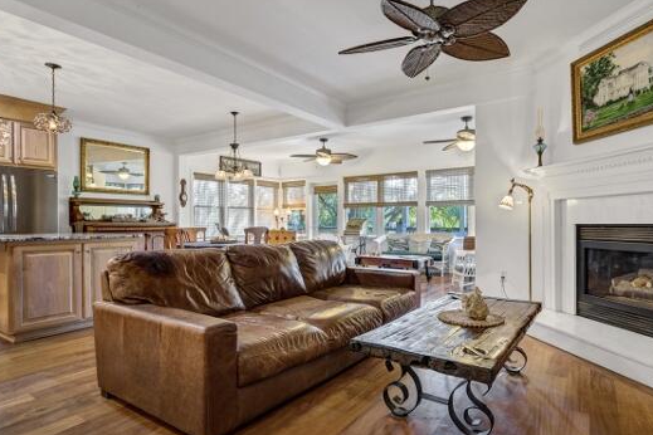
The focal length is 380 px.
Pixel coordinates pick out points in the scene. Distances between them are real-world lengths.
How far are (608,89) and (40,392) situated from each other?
4773 mm

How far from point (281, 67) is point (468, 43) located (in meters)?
2.11

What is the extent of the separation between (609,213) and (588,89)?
1115 mm

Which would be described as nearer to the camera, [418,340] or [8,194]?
[418,340]

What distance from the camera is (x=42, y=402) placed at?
92.5 inches

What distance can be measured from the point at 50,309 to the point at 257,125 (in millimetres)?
3903

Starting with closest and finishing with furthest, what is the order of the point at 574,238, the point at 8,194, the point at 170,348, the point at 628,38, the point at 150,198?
the point at 170,348 → the point at 628,38 → the point at 574,238 → the point at 8,194 → the point at 150,198

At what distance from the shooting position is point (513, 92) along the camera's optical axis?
4.06 m

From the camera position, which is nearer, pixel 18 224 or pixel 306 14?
pixel 306 14

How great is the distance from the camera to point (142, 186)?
7168mm

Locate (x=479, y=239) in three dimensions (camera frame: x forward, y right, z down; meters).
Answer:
(4.30, 1.77, 0.26)

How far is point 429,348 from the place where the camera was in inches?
72.9

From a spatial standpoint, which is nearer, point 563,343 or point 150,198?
point 563,343

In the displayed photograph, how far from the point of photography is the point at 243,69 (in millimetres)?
3989

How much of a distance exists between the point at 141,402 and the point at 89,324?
7.82 feet

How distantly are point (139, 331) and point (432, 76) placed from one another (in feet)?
12.6

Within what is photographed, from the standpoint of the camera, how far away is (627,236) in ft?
10.2

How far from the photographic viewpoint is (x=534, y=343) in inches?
131

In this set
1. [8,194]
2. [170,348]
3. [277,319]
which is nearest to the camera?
[170,348]

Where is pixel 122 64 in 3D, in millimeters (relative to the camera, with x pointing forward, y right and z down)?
(4174, -2112, -1584)

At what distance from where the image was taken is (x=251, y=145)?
6.71 metres

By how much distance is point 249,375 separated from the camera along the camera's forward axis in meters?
1.94

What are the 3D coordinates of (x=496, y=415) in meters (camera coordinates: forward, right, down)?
(2.08, 0.97, 1.13)
